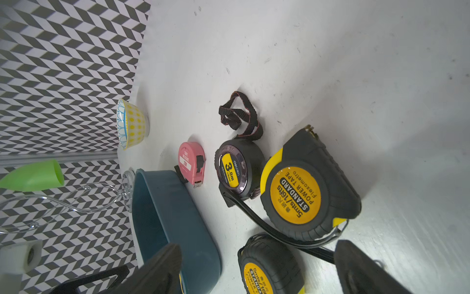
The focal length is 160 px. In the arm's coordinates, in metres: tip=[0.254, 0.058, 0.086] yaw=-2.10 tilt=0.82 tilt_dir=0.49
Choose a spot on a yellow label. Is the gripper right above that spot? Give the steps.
Yellow label: at (296, 196)
Going straight down, the gripper lands at: (288, 221)
Offset right in the picture: about 0.005 m
Offset up in the picture: about 0.019 m
Picture right, in the arm's axes = (cos(yaw), sin(yaw)) = (cos(-2.10), sin(-2.10)) = (-0.505, -0.863)
Picture up, in the arm's axes = (-sin(yaw), cos(yaw)) = (0.863, -0.505)
Move = offset right * picture right + offset up * picture up = 0.005 * (-0.505, -0.863) + 0.019 * (0.863, -0.505) = (0.014, -0.014) m
New position = tip + move = (0.254, 0.058) + (0.014, -0.014) = (0.268, 0.044) m
Distance to move = sqrt(0.014^2 + (-0.014)^2) = 0.01980 m
Lined up (within 0.02 m)? 0.01980 < 0.02, so yes
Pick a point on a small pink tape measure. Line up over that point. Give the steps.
Small pink tape measure: at (191, 156)
Going straight down, the gripper lands at: (288, 221)
Offset right in the picture: about -0.170 m
Offset up in the picture: about 0.033 m
Picture right, in the arm's axes = (cos(yaw), sin(yaw)) = (cos(-2.10), sin(-2.10)) = (-0.505, -0.863)
Picture up, in the arm's axes = (-sin(yaw), cos(yaw)) = (0.863, -0.505)
Move = offset right * picture right + offset up * picture up = -0.170 * (-0.505, -0.863) + 0.033 * (0.863, -0.505) = (0.114, 0.130) m
New position = tip + move = (0.254, 0.058) + (0.114, 0.130) = (0.368, 0.188) m
Distance to move = sqrt(0.114^2 + 0.130^2) = 0.173 m
Lined up before the move (within 0.02 m)? 0.173 >= 0.02, so no
